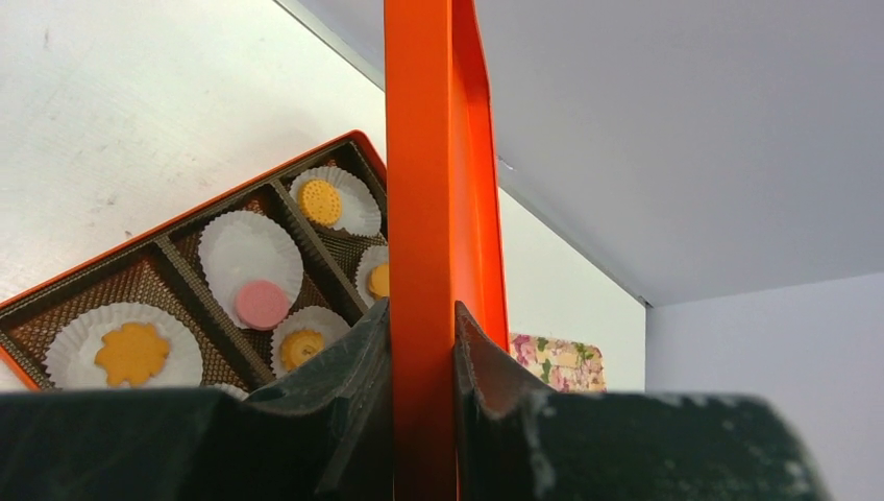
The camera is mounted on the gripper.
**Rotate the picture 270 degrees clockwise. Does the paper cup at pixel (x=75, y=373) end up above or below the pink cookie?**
Below

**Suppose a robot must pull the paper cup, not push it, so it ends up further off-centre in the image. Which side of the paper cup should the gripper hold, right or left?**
Left

